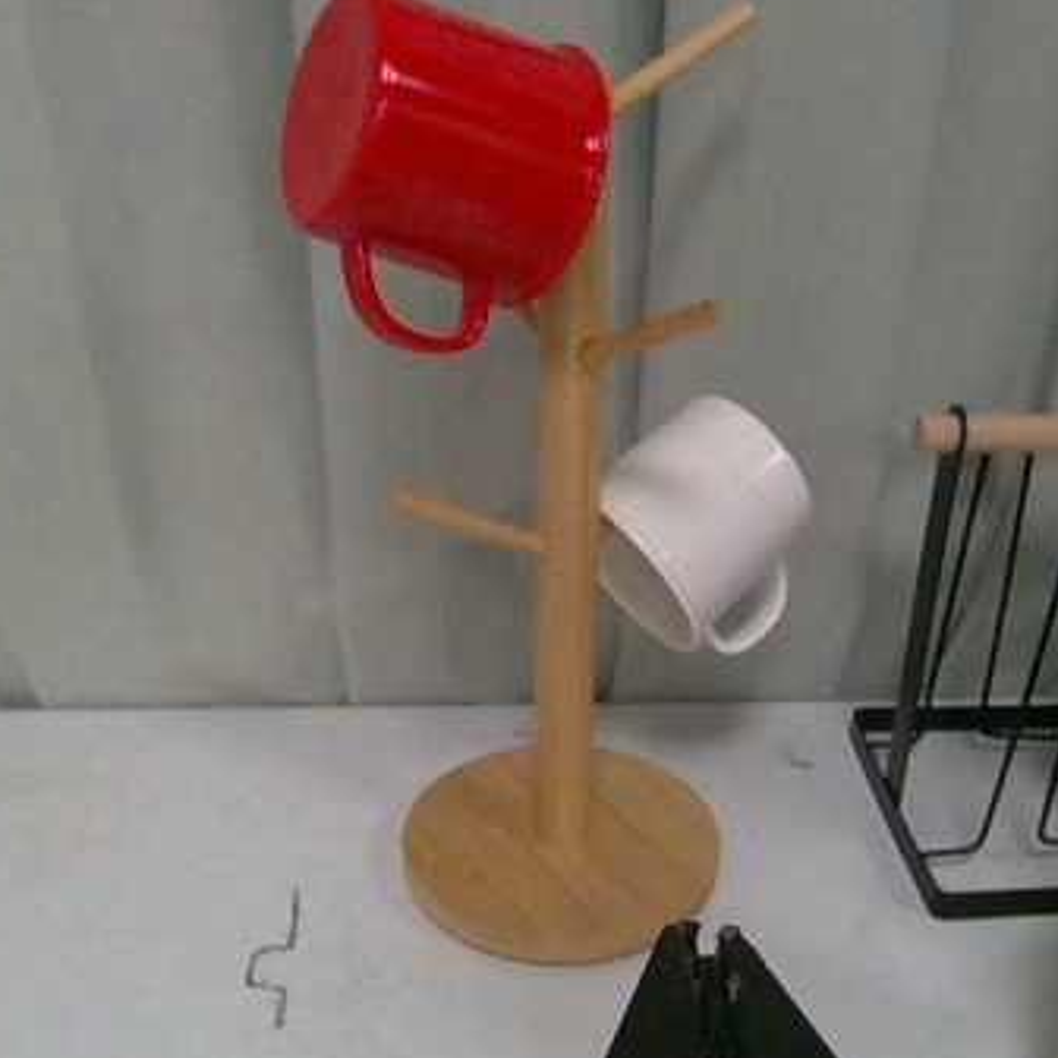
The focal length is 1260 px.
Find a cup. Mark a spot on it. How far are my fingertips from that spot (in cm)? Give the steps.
Where the fingertips would meet: pixel (675, 936), depth ≈ 10.2 cm
Cup: pixel (448, 146), depth ≈ 32.1 cm
Ahead = object depth - fingertip depth = 32.1 - 10.2 = 21.9 cm
Right of the fingertips ≈ -3.9 cm
Down from the fingertips ≈ -15.6 cm
Total distance = √(ahead² + right² + down²) = √(21.9² + (-3.9)² + (-15.6)²) = 27.2 cm
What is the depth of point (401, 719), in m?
0.596
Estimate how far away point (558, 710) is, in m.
0.458
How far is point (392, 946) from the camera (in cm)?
46.6
